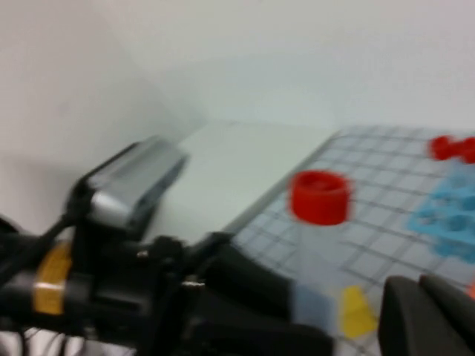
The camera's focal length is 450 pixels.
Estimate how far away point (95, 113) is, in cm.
139.8
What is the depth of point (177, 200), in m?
1.022
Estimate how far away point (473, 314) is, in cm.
9.0
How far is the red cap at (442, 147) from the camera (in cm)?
48.5
